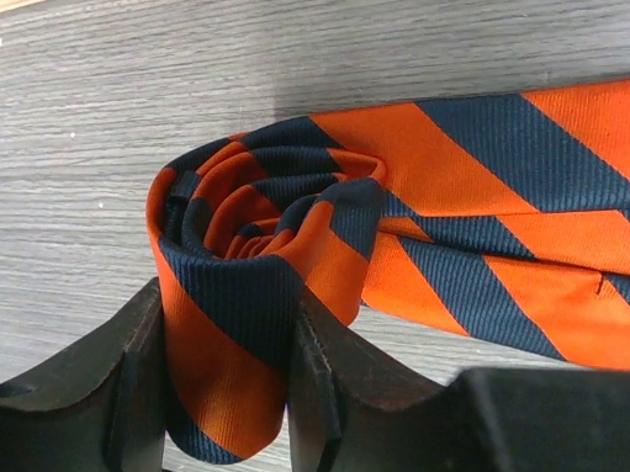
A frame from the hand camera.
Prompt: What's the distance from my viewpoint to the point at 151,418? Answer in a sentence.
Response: The estimated depth of the point at 151,418 from the camera is 109 millimeters.

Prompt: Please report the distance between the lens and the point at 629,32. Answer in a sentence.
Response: The photo places the point at 629,32 at a depth of 137 millimeters.

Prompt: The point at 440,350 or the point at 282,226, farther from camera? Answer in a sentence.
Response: Of the two, the point at 440,350 and the point at 282,226, the farther is the point at 440,350.

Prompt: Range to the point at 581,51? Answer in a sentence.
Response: The point at 581,51 lies at roughly 141 millimeters from the camera.

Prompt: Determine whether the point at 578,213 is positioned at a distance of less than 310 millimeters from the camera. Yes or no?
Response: yes

